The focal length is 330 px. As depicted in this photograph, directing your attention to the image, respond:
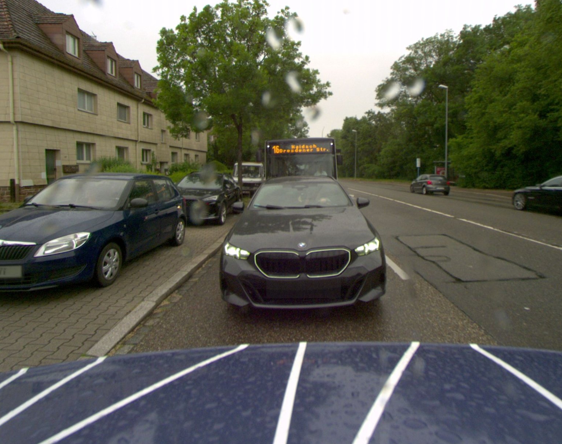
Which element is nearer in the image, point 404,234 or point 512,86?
point 404,234

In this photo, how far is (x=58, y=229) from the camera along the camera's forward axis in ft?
14.3

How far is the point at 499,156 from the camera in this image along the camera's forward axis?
26.5 meters

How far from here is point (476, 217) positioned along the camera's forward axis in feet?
36.3

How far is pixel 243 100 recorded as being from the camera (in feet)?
40.0

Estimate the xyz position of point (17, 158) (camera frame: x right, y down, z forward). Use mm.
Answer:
(-10187, -2523, 13501)

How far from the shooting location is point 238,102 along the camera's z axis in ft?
41.1

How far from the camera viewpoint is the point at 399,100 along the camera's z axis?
53.7 meters

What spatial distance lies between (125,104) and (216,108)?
11490 millimetres

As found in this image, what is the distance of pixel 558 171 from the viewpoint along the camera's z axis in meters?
21.4

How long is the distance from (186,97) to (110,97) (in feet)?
27.7

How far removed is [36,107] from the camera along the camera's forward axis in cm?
1392

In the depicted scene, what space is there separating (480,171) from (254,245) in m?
31.6

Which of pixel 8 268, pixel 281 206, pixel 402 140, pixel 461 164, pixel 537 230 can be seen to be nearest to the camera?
pixel 8 268

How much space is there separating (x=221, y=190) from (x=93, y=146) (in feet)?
39.3

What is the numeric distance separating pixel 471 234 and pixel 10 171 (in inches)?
645

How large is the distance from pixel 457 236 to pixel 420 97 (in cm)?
4752

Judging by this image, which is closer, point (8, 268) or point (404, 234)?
point (8, 268)

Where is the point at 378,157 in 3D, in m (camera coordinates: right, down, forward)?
(18.18, -11.97, 59.14)

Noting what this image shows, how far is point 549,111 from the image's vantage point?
63.6ft

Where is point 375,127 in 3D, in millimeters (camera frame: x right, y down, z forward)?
(18878, -18703, 62701)

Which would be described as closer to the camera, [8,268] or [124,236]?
[8,268]

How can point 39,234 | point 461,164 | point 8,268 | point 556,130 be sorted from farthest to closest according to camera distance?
point 461,164, point 556,130, point 39,234, point 8,268
